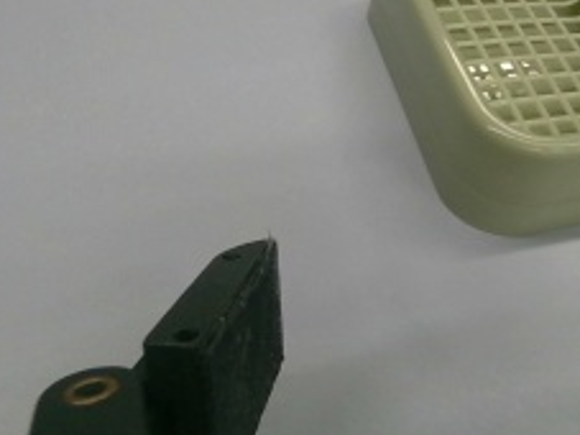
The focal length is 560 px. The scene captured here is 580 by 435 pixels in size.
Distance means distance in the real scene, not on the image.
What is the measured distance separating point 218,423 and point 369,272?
0.085 m

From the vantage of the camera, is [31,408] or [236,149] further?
[236,149]

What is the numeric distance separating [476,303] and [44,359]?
10.6 cm

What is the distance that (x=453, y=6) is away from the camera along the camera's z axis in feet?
0.637

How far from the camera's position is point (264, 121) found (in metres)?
0.184

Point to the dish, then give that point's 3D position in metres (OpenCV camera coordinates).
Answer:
(550,80), at (0.083, -0.044, 0.169)

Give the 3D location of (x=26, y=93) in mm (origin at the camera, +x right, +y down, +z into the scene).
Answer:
(-82, -39, 193)

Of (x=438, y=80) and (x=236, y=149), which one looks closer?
(x=438, y=80)

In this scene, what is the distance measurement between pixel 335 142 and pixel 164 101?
0.057 m

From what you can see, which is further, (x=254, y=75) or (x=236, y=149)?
(x=254, y=75)

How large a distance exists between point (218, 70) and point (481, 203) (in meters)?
0.102

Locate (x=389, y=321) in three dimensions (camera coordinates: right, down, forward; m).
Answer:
(0.026, 0.027, 0.140)

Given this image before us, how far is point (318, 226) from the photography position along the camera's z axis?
158 millimetres

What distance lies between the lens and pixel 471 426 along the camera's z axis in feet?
0.402

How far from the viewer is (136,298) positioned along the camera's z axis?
147 millimetres

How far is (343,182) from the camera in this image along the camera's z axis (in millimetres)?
168

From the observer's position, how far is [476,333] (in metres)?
0.136

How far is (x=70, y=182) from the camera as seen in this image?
0.170 m
